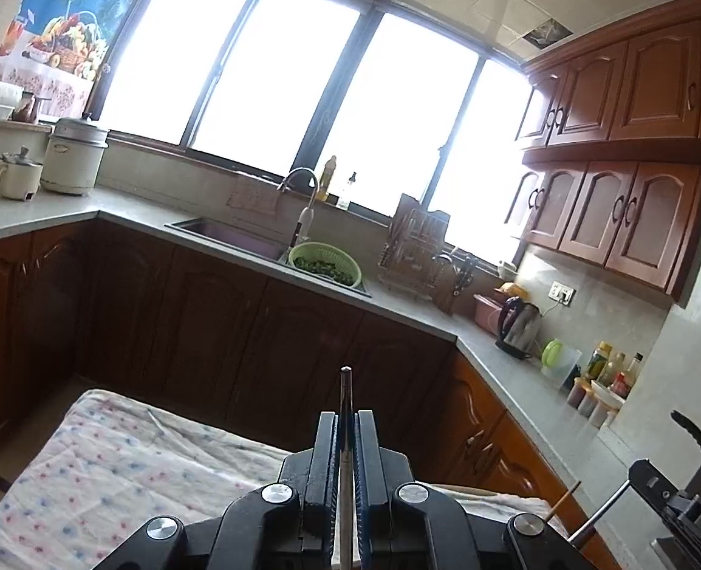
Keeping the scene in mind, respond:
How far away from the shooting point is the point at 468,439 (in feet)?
3.321

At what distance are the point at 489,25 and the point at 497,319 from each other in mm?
1540

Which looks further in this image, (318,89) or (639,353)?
(318,89)

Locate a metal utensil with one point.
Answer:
(345,511)

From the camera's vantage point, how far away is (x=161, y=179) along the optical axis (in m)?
1.674

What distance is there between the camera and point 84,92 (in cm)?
150.4

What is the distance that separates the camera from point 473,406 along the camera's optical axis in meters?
1.074

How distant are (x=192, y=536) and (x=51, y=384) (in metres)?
1.564

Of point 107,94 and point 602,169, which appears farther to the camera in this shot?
point 107,94

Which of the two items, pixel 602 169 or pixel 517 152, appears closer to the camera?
pixel 602 169

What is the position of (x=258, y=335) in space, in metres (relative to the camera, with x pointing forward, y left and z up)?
(1.297, 0.327, -0.177)

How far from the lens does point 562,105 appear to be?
134.8 cm

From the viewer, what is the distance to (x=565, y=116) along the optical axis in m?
1.316

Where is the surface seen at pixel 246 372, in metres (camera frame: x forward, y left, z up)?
(1.329, 0.385, -0.319)

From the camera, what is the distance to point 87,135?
113.6 cm

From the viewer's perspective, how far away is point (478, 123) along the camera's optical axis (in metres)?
1.931

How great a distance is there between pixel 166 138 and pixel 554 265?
86.19 inches

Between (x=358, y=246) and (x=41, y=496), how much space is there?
164.5cm
